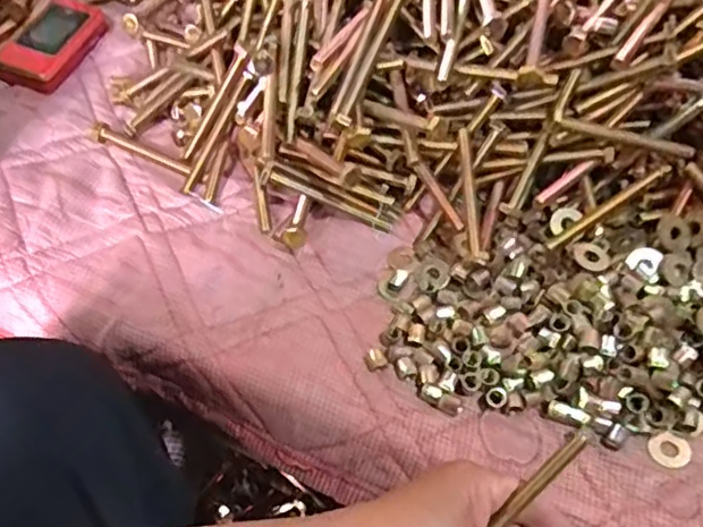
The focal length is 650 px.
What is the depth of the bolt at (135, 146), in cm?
53.1
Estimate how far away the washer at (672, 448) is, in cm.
40.4
